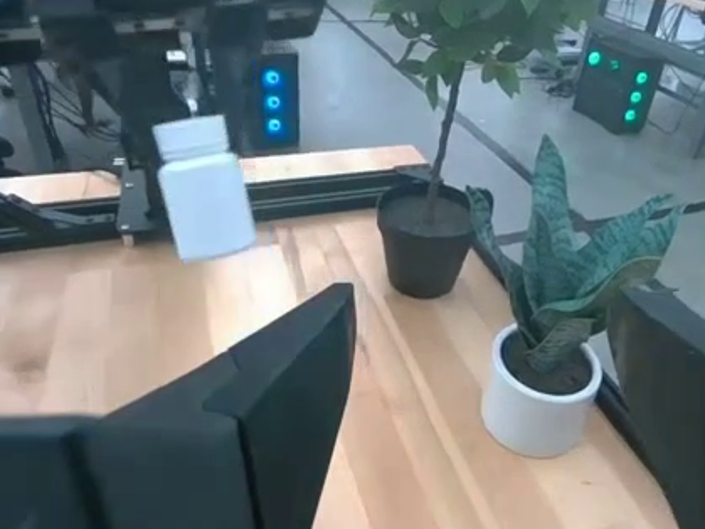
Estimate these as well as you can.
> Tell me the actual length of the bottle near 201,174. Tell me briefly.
I'd say 7 cm.
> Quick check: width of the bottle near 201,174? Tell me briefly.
4 cm or so.
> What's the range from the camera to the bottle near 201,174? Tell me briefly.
Depth: 27 cm.
